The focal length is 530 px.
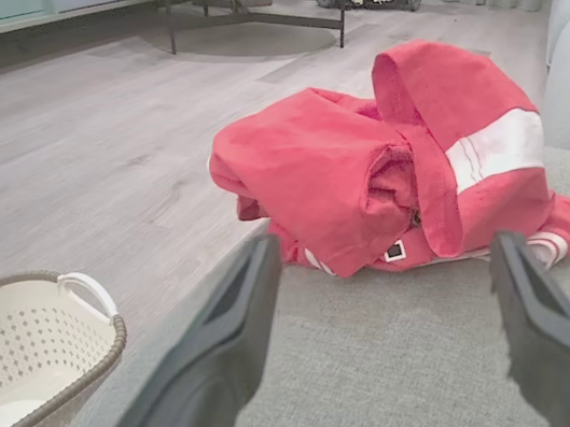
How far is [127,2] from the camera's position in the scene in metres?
2.402

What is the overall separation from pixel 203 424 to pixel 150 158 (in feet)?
4.407

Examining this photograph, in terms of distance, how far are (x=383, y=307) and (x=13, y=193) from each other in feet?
3.714

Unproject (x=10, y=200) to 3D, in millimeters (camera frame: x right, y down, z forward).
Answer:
(-565, -28, 1207)

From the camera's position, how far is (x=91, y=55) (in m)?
2.214

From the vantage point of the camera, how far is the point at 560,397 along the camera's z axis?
0.069m

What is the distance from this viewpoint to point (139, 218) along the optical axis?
1.128 metres

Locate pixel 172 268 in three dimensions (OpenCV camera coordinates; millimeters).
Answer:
(-192, 97, 982)

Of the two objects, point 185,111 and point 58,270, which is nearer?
point 58,270

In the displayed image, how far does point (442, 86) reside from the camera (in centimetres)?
31.1

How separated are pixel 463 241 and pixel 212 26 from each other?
2.630 m

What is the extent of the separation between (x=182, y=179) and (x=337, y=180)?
1.008m

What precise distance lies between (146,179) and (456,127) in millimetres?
1053

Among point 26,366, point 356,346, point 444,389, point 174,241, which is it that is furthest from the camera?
point 174,241

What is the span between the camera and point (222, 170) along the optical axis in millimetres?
361

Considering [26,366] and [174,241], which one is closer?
[26,366]

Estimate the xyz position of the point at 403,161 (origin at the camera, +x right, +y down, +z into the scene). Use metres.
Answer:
(0.072, -0.032, 0.314)

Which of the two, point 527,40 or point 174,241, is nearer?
point 174,241

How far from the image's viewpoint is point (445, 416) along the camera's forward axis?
0.241m

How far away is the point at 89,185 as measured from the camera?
4.125 ft

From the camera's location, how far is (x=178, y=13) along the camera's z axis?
2886mm

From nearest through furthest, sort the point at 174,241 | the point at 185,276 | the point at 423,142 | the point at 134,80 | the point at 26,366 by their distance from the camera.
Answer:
1. the point at 423,142
2. the point at 26,366
3. the point at 185,276
4. the point at 174,241
5. the point at 134,80

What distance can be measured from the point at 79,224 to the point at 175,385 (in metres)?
1.114
